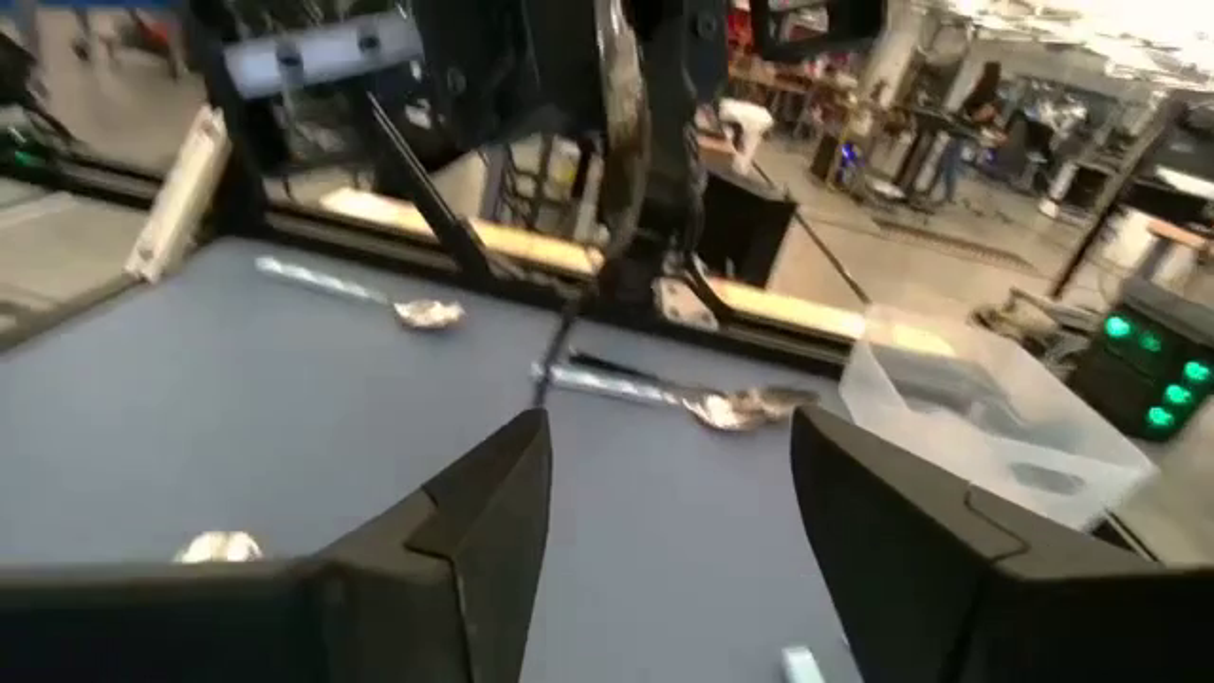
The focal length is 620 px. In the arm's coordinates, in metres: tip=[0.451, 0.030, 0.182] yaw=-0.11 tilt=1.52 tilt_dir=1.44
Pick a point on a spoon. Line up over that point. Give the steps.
Spoon: at (721, 410)
Going straight down, the gripper lands: below the image
Gap right in the image: about 0.118 m
Gap up in the image: about 0.321 m
Image right, in the arm's axes = (cos(yaw), sin(yaw)) = (cos(-0.11), sin(-0.11)) = (0.994, -0.110)
Image up, in the arm's axes = (-sin(yaw), cos(yaw)) = (0.110, 0.994)
Move = gap right * image right + gap up * image up = 0.118 * (0.994, -0.110) + 0.321 * (0.110, 0.994) = (0.153, 0.306) m
Target = tip + move = (0.451, 0.030) + (0.153, 0.306) = (0.604, 0.336) m
Length of the move = sqrt(0.153^2 + 0.306^2) = 0.342 m
Lined up before the move (within 0.02 m)? 0.342 >= 0.02, so no
